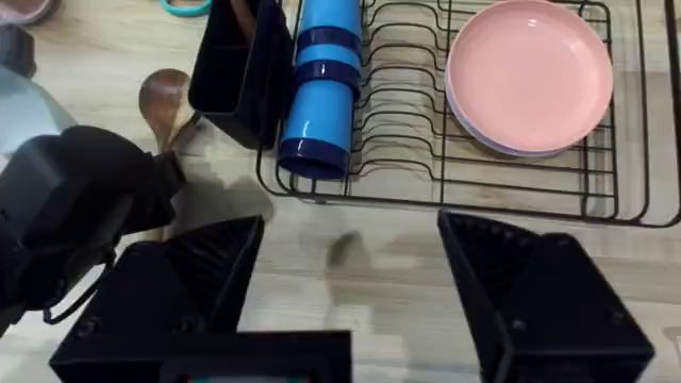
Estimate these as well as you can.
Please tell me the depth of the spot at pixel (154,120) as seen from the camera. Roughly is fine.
about 474 mm

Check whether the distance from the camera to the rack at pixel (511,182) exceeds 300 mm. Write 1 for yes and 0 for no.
1

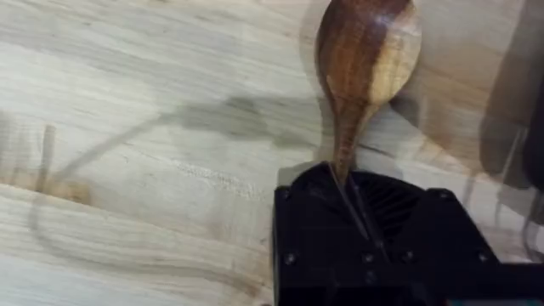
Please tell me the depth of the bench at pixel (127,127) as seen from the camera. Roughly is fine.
about 212 mm

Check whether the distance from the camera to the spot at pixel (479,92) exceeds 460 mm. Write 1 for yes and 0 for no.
0

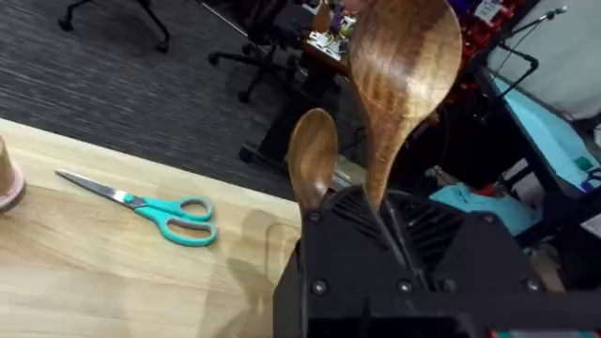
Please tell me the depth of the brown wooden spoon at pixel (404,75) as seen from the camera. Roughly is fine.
about 187 mm

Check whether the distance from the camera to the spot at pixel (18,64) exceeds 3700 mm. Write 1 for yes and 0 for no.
0

